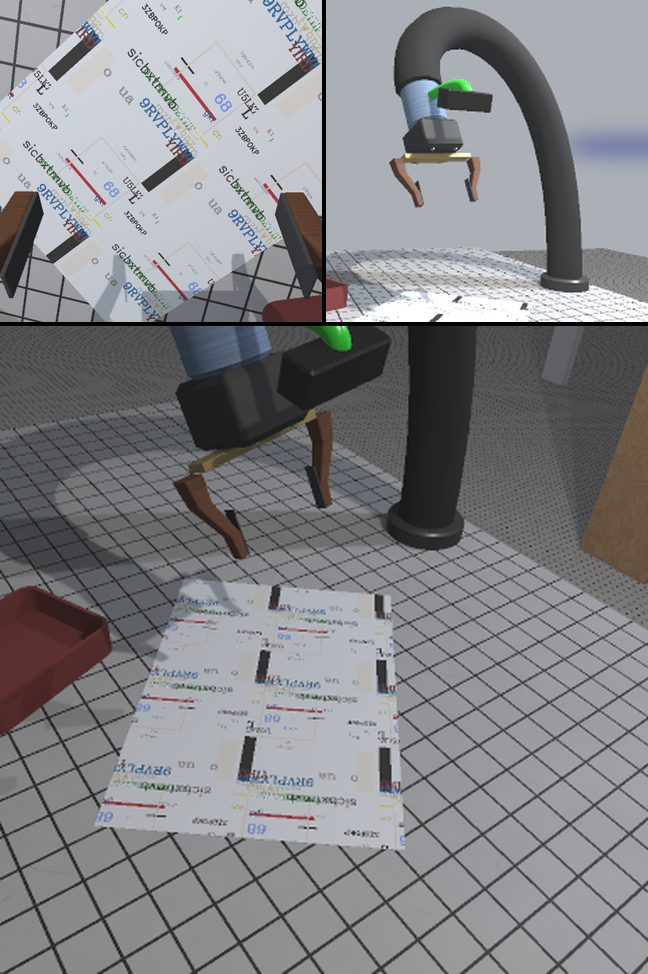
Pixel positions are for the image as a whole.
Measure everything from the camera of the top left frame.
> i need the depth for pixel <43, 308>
31.1cm
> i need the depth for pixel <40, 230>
29.3cm
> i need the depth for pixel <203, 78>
25.4cm
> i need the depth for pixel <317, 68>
24.6cm
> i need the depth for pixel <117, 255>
29.2cm
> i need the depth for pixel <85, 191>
28.2cm
